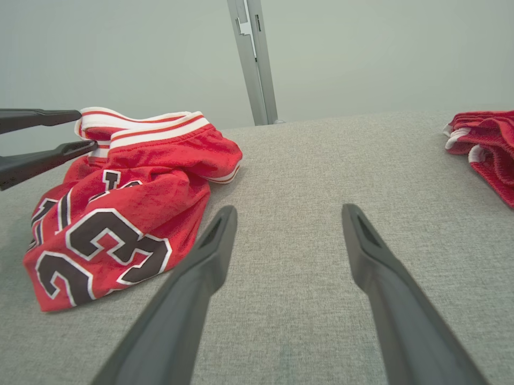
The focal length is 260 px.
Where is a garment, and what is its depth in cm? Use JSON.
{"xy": [116, 220], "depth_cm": 19.2}
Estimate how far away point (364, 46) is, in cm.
64.5
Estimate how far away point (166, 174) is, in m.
0.225
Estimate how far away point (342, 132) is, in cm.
37.2
